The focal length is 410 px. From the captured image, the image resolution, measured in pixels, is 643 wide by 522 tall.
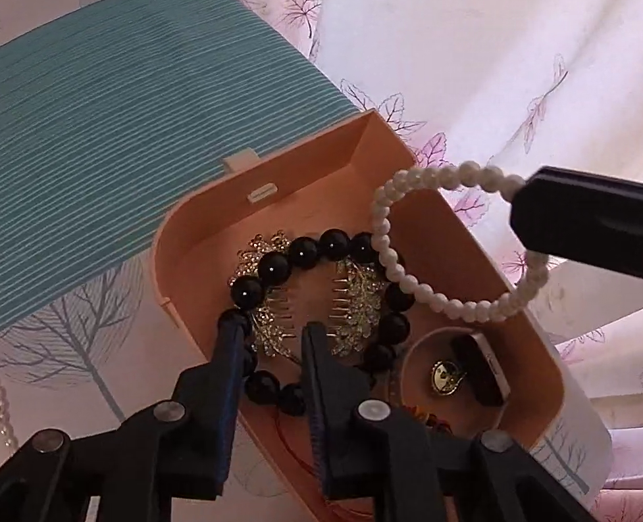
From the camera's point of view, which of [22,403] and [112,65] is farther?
[112,65]

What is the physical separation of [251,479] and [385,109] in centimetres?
35.1

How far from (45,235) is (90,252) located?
0.098ft

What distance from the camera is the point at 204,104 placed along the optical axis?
22.8cm

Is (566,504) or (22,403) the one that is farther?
(22,403)

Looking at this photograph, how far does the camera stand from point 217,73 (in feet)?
0.790

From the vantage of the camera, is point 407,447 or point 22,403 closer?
point 407,447

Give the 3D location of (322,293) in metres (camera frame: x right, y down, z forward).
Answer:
(0.001, 0.016, 0.193)

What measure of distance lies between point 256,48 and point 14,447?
0.955 ft

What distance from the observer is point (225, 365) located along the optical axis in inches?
3.84

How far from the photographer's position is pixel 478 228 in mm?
325

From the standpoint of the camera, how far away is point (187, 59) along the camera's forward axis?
24.0 centimetres

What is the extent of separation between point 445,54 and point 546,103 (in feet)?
0.355

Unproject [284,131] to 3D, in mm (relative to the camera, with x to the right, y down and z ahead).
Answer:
(-22, -79, 235)

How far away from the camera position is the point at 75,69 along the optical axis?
0.218 meters

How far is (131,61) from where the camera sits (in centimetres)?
23.0

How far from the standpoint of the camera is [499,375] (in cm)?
18.1

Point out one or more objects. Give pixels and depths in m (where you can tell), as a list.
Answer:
- white pearl bracelet [383,231]
- black bead bracelet [324,248]
- pink jewelry box [534,336]: 0.170 m
- curtain [514,8]: 0.231 m
